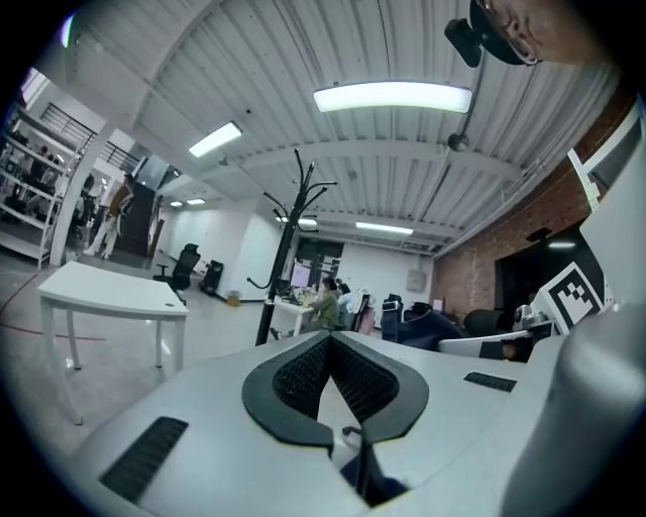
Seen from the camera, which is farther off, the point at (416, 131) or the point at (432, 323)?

I'd go with the point at (416, 131).

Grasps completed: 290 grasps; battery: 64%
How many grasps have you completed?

I have completed 290 grasps.

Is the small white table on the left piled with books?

No, there are no books piled on that table.

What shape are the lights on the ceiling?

Long rectangles.

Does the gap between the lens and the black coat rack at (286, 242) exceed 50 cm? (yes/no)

Yes.

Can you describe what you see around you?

I'm in a large, bright indoor workspace with a white ribbed ceiling, long lights and a brick wall on the right. A white table and a black coat rack stand nearby, and people are sitting at desks farther back. On the left, someone is standing near a staircase and some white shelving.

